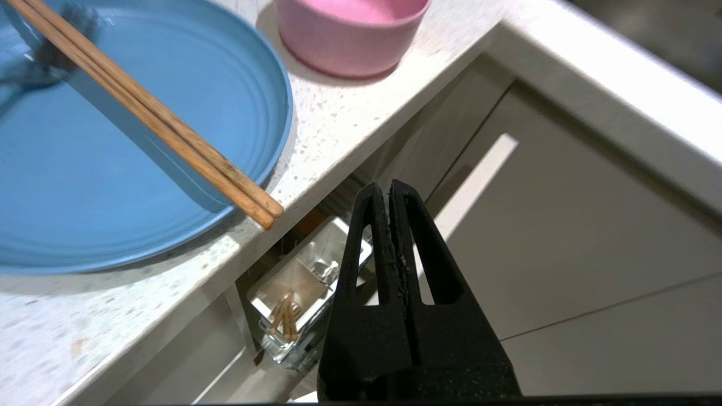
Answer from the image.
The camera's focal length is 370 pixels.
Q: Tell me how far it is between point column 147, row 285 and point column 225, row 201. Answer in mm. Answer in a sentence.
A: The 3D distance between point column 147, row 285 and point column 225, row 201 comes to 61 millimetres.
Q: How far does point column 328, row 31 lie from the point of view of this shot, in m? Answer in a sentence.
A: Looking through the camera, point column 328, row 31 is about 0.261 metres away.
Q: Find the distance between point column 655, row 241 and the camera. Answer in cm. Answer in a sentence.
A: Point column 655, row 241 sits 44.7 centimetres from the camera.
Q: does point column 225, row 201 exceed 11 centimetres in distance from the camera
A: yes
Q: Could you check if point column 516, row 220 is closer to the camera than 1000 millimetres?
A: yes
